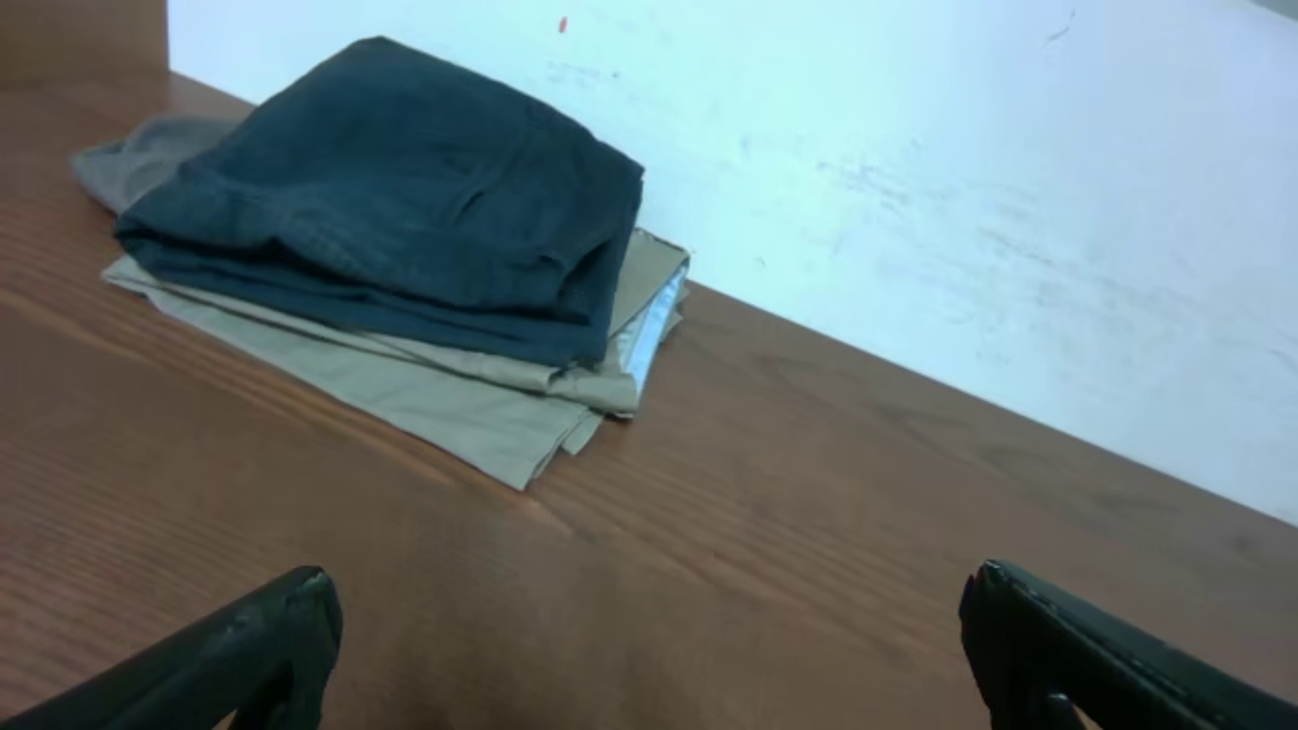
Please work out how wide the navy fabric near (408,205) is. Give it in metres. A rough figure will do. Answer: Approx. 0.25 m.
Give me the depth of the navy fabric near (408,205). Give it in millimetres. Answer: Approx. 411 mm.
